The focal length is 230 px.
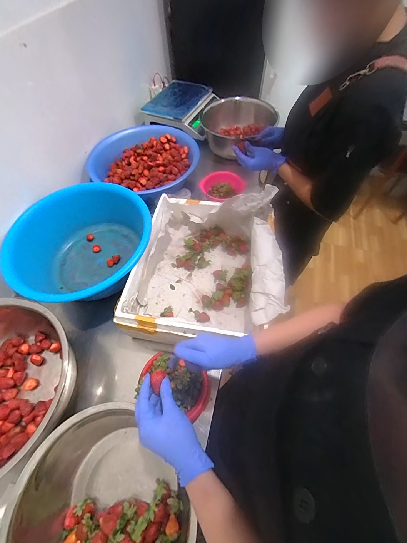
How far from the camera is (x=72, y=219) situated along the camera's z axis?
0.746 m

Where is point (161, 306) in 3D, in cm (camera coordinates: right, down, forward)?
(-12.0, 10.0, 66.6)

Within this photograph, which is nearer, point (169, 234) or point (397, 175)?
point (169, 234)

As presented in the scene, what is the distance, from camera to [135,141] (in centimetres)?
93.5

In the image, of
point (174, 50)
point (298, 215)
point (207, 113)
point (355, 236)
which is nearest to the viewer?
point (298, 215)

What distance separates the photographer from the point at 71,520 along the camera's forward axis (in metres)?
0.446

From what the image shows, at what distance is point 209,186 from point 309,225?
0.391 meters

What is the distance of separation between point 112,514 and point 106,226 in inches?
28.20

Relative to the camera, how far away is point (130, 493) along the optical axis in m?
0.477

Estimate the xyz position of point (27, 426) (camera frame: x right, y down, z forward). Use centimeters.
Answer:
(-39.2, 34.6, 52.4)

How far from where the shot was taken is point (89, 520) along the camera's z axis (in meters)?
0.434

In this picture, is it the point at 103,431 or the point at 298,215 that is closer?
the point at 103,431

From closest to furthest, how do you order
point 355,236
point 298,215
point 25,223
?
1. point 25,223
2. point 298,215
3. point 355,236

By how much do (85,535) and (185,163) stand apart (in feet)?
3.366

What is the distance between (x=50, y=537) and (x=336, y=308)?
684 millimetres

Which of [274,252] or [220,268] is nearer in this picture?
[274,252]

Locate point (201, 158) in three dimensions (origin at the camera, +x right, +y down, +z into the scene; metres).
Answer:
(-0.009, -0.489, 1.010)

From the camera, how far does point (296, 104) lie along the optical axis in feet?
2.154

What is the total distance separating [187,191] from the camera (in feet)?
2.632

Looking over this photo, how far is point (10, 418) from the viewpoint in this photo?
0.531 m

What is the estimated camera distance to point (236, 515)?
0.304m

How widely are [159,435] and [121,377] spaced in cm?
32.2

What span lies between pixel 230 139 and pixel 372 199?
3.987ft
